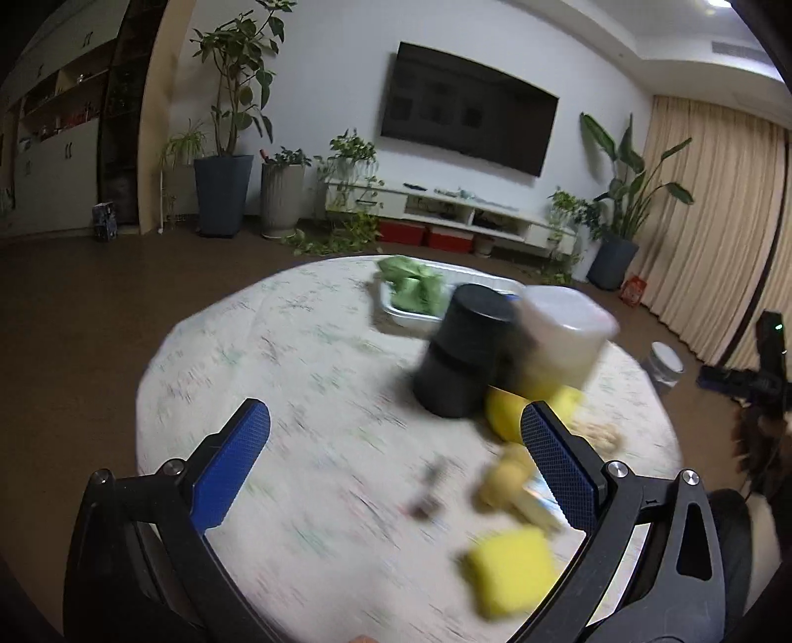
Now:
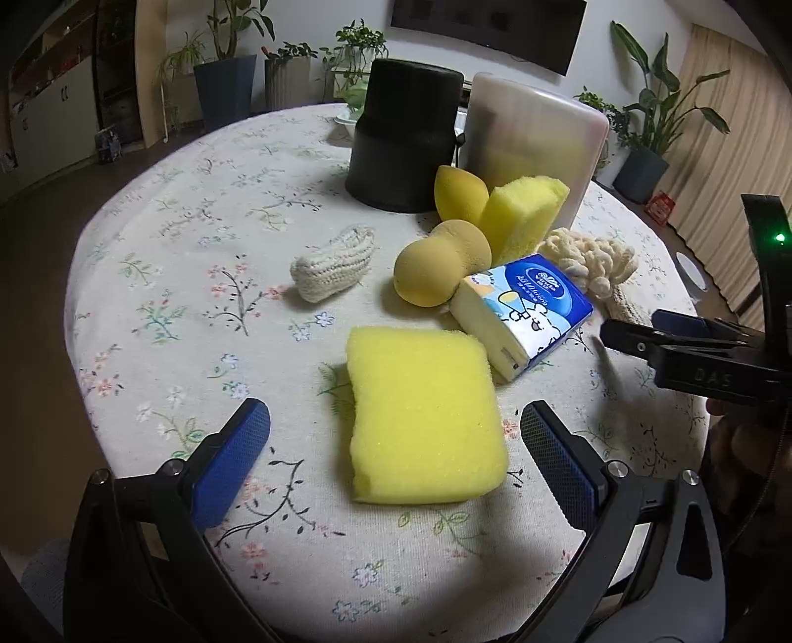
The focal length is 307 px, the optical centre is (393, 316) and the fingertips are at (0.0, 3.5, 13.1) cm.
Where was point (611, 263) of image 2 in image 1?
[610, 450]
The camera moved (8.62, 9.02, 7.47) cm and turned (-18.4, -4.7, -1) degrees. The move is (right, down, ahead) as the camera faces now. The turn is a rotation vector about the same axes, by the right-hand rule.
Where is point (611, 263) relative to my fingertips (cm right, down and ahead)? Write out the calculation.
Match in image 1: (610, 450)
Lens distortion: too large to triangulate
Depth by eye ~ 15.6 cm
Right of the camera ~ 13.8 cm
Down from the camera ~ -3.4 cm
From the fingertips = (right, down, depth) - fingertips = (13.8, -3.4, 15.6) - (0.0, 3.5, 13.1) = (13.8, -6.9, 2.5) cm
Between the fingers? no
